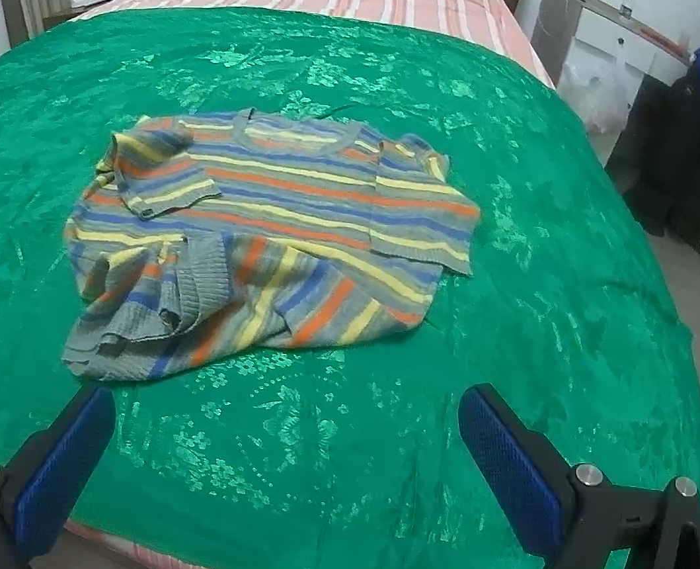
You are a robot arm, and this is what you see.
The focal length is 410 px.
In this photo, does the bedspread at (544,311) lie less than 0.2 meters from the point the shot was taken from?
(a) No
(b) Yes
a

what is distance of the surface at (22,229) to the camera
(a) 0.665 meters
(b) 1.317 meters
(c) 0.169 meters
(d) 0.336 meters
d

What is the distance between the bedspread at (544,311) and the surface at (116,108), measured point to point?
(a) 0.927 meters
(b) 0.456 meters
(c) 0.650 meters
c

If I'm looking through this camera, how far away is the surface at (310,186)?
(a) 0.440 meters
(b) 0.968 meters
a

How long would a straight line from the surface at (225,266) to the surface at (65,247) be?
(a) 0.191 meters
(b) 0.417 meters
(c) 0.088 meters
a

